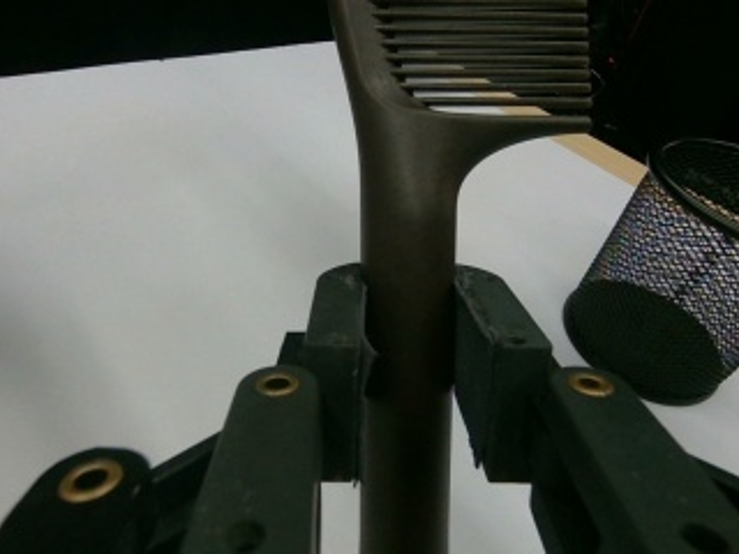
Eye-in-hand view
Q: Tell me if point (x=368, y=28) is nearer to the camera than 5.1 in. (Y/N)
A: Y
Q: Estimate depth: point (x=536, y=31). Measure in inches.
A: 3.3 in
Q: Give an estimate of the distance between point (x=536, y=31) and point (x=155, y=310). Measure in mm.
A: 206 mm
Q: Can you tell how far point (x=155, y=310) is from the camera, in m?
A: 0.234 m
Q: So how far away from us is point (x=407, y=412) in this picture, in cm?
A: 8.6 cm
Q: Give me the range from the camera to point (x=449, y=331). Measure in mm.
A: 87 mm
